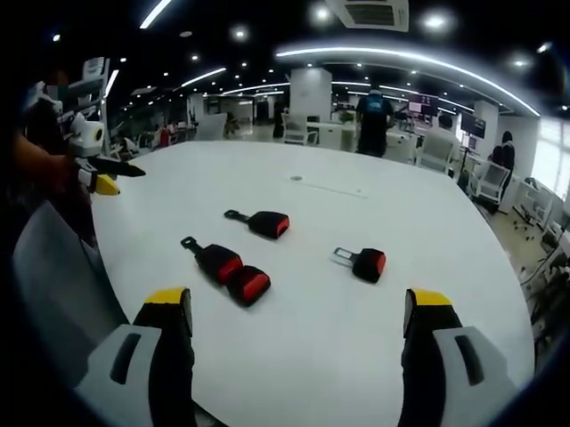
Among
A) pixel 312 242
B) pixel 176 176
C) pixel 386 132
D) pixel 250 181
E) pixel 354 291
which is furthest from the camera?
pixel 386 132

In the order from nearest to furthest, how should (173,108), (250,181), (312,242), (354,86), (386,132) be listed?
(312,242) → (250,181) → (386,132) → (354,86) → (173,108)

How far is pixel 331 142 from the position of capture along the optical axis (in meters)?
3.07

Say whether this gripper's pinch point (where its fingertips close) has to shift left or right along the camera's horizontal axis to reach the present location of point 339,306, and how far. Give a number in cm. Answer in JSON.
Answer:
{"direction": "right", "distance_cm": 6.3}

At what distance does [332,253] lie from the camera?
0.33 meters

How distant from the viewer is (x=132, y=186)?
65.8 centimetres

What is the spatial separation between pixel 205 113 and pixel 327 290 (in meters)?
6.75

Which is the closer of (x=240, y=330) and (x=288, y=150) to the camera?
(x=240, y=330)

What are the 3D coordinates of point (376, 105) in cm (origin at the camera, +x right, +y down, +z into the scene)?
(124.6, -155.1, 224.4)

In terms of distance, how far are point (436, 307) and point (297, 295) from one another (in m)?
0.21

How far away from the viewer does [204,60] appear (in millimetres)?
3678

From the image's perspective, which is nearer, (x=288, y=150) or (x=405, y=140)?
(x=288, y=150)

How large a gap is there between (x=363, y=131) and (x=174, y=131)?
4914 millimetres

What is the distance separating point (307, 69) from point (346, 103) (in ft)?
4.90

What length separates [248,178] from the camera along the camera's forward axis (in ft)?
2.19

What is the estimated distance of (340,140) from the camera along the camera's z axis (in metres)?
2.99

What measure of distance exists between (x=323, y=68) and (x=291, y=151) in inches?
191.16

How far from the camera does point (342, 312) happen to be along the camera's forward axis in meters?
0.22

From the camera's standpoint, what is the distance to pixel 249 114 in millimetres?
5404

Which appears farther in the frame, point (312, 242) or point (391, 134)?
point (391, 134)

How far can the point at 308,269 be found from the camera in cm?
29.4

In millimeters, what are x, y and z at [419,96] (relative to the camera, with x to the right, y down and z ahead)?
(2249, -2007, 2256)

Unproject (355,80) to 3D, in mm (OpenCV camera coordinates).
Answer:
(1815, -3671, 4135)

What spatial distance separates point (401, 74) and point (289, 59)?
3.10m

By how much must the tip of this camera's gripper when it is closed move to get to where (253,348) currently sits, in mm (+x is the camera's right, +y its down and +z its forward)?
(-48, 99, 50)

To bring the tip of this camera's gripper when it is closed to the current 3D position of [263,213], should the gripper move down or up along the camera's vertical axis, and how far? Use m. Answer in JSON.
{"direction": "up", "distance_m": 0.058}

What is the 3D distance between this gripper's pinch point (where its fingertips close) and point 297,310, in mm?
123
